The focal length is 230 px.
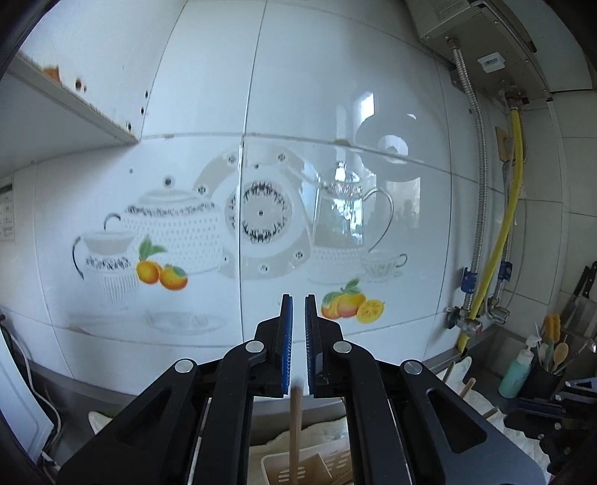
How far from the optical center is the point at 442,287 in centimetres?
34.7

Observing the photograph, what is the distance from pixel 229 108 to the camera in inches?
8.61

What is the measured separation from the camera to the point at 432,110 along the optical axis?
29.5 centimetres

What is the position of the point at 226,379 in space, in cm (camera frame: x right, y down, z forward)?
(-2.2, 4.1, 5.7)

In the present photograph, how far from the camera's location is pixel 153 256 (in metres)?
0.22

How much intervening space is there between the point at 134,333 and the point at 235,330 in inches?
5.45

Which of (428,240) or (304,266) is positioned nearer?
(304,266)

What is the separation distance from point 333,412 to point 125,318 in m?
0.33

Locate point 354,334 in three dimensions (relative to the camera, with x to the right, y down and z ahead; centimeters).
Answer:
(7.6, 13.4, 30.5)

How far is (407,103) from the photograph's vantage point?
0.28m

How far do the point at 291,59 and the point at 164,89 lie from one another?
16.2 centimetres

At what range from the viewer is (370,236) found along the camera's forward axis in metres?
0.29

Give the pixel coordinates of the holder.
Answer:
(298, 466)

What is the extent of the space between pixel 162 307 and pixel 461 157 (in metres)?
0.52

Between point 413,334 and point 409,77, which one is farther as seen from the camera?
point 413,334

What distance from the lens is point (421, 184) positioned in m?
0.30

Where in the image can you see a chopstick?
[295, 421]

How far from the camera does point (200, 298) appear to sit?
0.24 m

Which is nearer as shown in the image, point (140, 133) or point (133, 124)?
point (133, 124)
